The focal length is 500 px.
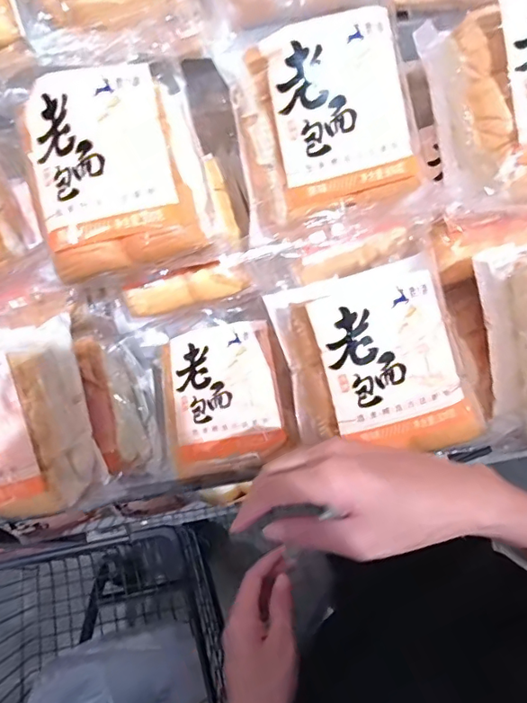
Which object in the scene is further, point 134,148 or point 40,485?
point 40,485

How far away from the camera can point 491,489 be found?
0.317 meters

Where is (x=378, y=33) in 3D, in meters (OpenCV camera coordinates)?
(0.095, -0.263, 0.417)

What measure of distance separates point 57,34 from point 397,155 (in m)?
0.331

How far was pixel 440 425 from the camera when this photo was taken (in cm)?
44.5

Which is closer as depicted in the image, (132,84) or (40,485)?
(132,84)

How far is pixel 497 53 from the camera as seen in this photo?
0.434 metres

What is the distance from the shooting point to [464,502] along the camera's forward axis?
313 mm

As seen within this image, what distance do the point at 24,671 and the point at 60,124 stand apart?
91.0 cm

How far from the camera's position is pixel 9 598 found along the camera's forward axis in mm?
863

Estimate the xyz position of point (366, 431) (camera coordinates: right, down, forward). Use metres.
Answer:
(0.089, 0.069, 0.435)

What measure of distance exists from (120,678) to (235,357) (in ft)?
1.974

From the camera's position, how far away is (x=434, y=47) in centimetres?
46.7

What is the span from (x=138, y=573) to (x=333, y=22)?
93.9 centimetres

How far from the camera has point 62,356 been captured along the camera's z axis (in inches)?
20.22

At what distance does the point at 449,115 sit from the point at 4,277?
45.7cm

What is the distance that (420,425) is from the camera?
1.441 feet

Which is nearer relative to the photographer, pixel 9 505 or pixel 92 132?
pixel 92 132

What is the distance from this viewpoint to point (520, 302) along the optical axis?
46.2 centimetres

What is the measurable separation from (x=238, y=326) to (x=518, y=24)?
0.364 metres

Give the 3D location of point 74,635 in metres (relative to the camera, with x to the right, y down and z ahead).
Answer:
(-0.352, 0.527, 0.935)

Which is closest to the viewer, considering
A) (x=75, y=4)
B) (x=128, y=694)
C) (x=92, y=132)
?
(x=92, y=132)

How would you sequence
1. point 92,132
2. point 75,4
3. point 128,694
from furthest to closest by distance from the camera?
point 128,694, point 75,4, point 92,132
